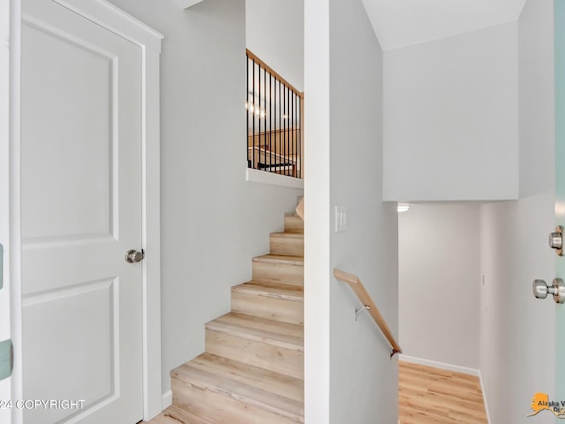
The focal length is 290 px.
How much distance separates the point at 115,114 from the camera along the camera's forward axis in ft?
5.01

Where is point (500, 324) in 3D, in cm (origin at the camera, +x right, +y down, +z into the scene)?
(188, 96, 243)

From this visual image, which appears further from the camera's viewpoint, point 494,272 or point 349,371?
point 494,272

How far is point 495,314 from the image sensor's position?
271cm

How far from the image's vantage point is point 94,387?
1438mm

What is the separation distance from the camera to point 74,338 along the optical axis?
1.36 metres

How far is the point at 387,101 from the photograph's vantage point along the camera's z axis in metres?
2.13

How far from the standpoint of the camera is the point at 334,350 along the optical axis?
48.3 inches

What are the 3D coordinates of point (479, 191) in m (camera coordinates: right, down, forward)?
(1.27, -0.13, 1.83)

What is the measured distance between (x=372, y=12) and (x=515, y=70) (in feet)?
3.10

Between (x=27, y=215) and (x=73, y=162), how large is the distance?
0.30 m

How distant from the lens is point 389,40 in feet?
6.59

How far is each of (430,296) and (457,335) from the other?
0.68 metres

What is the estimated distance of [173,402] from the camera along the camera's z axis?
1831 mm

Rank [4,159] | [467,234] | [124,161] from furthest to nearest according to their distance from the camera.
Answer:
[467,234], [124,161], [4,159]

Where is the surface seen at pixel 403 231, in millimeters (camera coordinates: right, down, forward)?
(2112, 345, 4992)

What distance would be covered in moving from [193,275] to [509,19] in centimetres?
256

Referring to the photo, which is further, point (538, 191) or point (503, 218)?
point (503, 218)

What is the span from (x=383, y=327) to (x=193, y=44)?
7.33ft

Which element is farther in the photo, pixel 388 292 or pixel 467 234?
pixel 467 234

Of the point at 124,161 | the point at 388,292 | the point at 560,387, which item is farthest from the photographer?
the point at 388,292

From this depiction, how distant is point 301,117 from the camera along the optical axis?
14.5 feet

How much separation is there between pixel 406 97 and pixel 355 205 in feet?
3.51
